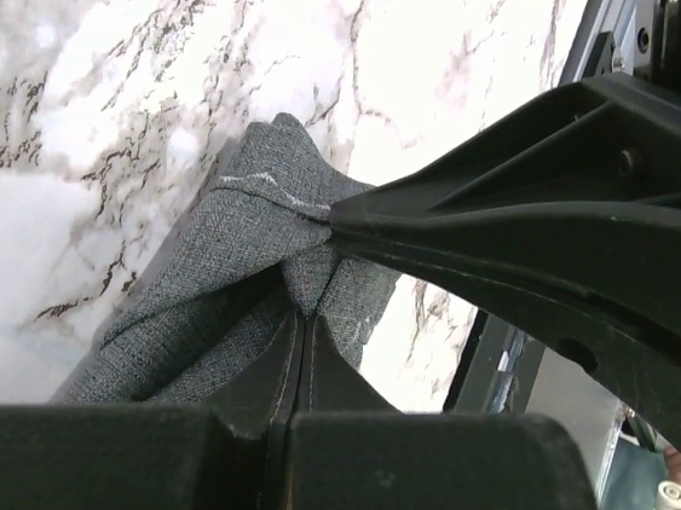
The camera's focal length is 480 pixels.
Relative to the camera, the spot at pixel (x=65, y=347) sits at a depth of 5.2 inches.
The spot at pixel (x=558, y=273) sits 3.7 inches from the camera.
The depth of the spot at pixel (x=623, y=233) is 3.0 inches.
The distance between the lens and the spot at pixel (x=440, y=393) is 11.9 inches.
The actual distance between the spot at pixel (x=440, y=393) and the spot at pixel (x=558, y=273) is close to 8.9 inches.
